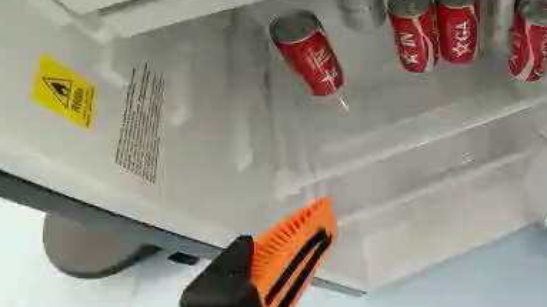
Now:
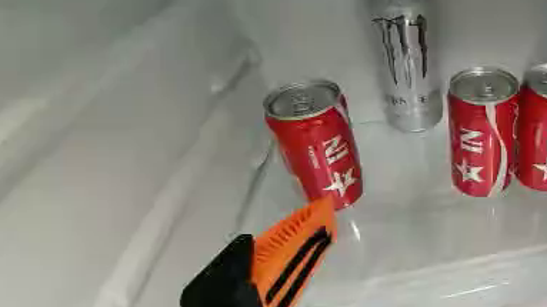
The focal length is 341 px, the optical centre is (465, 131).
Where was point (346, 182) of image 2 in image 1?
[333, 75]
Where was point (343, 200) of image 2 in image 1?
[332, 86]
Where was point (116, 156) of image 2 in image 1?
[212, 81]
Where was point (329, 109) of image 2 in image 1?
[314, 33]
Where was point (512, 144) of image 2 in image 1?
[434, 38]
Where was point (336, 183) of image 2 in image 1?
[327, 77]
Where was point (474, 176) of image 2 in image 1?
[413, 60]
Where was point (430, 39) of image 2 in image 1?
out of view
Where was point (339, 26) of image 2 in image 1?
out of view
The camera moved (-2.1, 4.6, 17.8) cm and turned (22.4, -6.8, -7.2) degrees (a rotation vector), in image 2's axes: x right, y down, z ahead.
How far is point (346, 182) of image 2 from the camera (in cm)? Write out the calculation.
Match in image 1: (333, 75)
Lens distortion: small
Without the rotation = (333, 75) rotated by (-22.4, 6.8, 7.2) degrees = (377, 196)
Parallax in x = 377 - 346 = 31 px
Pixels from centre = 377 - 465 = -88 px
Depth = (focal length * move right - pixels from centre * move ahead) / parallax = (341 * (-2.1) - (-88) * 17.8) / 31 = (-716.1 - (-1566.4)) / 31 = 850.3 / 31 = 27.4 cm
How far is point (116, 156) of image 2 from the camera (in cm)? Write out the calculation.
Match in image 1: (212, 81)
Lens distortion: too large to triangulate
Estimated depth ~ 17.7 cm
